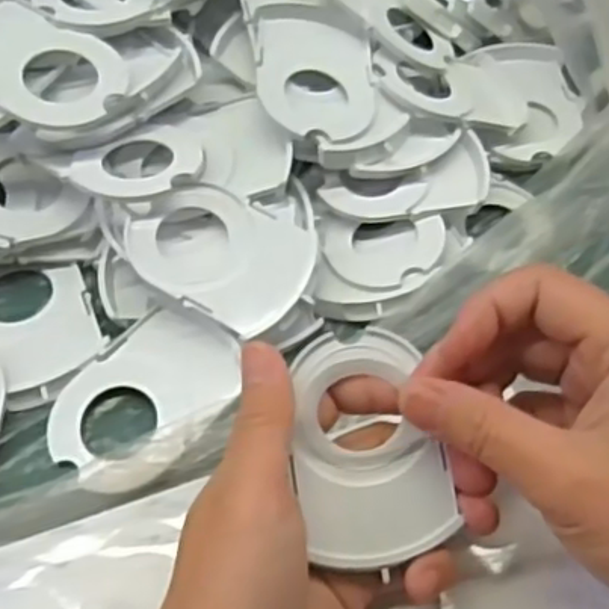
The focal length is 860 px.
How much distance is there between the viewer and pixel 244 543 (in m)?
0.250

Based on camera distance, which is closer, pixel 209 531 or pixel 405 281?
pixel 209 531

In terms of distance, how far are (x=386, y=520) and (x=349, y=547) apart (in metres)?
0.015

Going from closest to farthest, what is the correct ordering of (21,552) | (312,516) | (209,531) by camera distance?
(209,531) < (312,516) < (21,552)

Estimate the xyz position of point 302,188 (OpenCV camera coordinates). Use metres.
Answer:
(0.000, -0.054, 0.387)

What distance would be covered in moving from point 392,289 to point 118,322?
11.5 cm

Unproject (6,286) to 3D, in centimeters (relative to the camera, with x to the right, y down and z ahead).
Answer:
(-12.8, -0.9, 38.7)

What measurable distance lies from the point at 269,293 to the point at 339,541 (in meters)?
0.108

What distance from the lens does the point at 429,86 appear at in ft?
1.422

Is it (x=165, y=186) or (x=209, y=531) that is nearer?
(x=209, y=531)

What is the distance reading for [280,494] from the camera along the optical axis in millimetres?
264

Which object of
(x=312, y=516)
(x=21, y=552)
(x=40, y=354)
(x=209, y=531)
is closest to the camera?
(x=209, y=531)

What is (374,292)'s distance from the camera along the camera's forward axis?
36.5 centimetres

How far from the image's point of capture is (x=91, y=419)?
0.352 m

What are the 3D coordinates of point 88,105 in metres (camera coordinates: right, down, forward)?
(-0.088, -0.083, 0.359)

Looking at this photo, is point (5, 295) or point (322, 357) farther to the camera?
point (5, 295)

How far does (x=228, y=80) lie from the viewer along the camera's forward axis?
0.407 m

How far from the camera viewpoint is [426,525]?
0.288 m

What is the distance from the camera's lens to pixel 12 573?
1.034ft

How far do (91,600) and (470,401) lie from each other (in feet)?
0.493

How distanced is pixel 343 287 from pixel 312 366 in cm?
8.5

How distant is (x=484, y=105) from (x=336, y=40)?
3.29 inches

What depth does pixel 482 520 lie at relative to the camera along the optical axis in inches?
11.20
